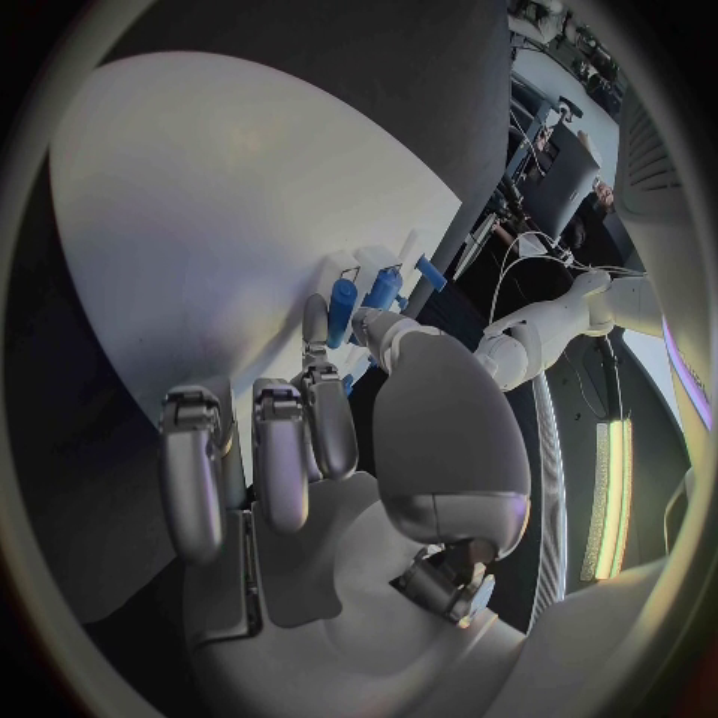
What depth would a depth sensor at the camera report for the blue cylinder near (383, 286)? 136 mm.
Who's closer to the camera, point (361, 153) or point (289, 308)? Point (361, 153).
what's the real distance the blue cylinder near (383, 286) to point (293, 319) 64 mm.
